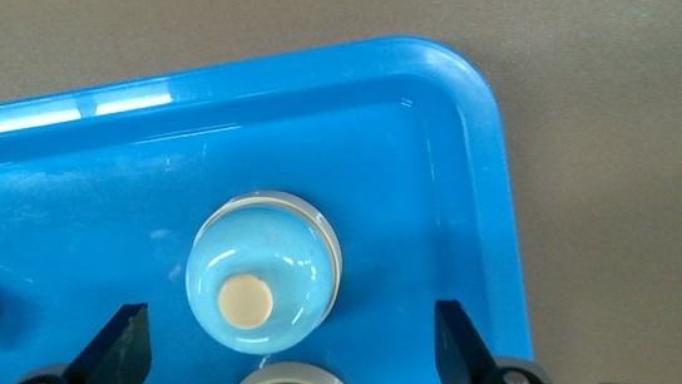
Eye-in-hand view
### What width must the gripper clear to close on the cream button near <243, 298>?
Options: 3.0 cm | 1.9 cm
1.9 cm

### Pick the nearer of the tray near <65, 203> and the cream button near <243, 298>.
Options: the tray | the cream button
the cream button

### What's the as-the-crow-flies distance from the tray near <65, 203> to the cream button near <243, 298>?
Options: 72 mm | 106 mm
106 mm

